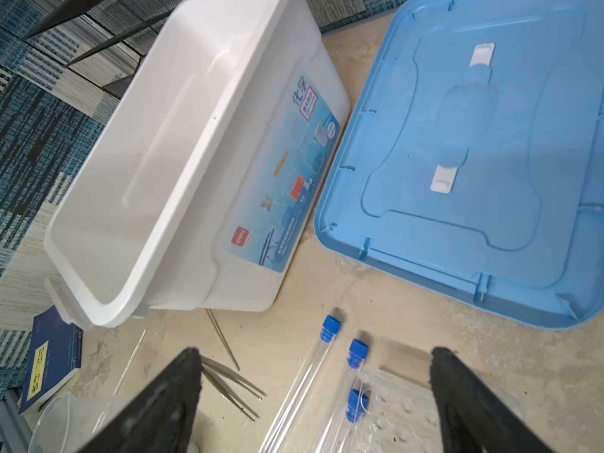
lateral and vertical end effector move to the white bin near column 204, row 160 - 7.7 cm left, then 1.9 cm up
the white bin camera depth - 20.8 cm
L/R of the blue lid near column 479, row 188 w.r.t. gripper - Right
measured depth of the blue lid near column 479, row 188 - 25.9 cm
